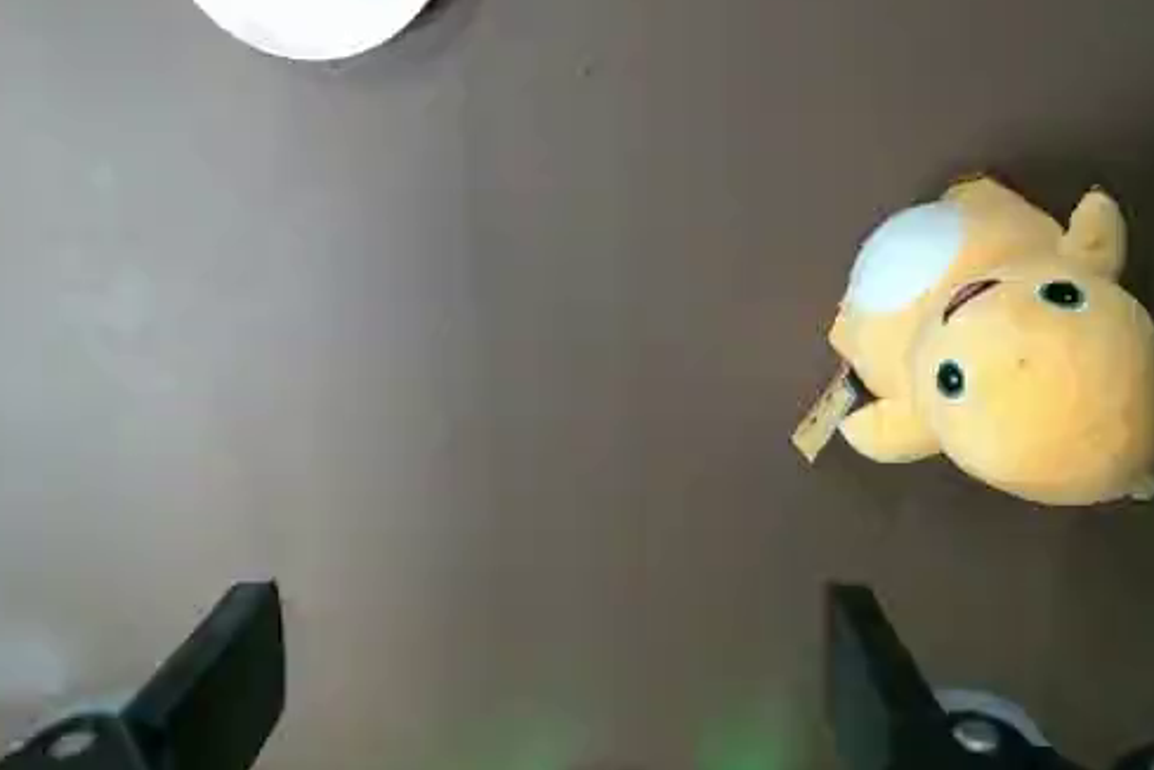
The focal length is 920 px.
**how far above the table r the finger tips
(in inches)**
To bring its tips level with the table, the hand must descend 17.6 inches.

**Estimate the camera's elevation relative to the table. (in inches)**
The lens's height over the table is 22.9 inches.

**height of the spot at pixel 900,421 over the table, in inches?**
Measured up from the table, the spot at pixel 900,421 is at 4.4 inches.

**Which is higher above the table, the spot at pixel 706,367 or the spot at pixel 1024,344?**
Of the spot at pixel 706,367 and the spot at pixel 1024,344, the spot at pixel 1024,344 is higher.

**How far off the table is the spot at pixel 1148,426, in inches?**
The spot at pixel 1148,426 is 8.7 inches above the table.

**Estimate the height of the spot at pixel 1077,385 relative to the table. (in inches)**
Relative to the table, the height of the spot at pixel 1077,385 is 8.9 inches.

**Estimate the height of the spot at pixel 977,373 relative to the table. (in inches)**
The spot at pixel 977,373 is 8.1 inches above the table.

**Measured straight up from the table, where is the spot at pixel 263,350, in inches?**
The spot at pixel 263,350 is 0.0 inches above the table.

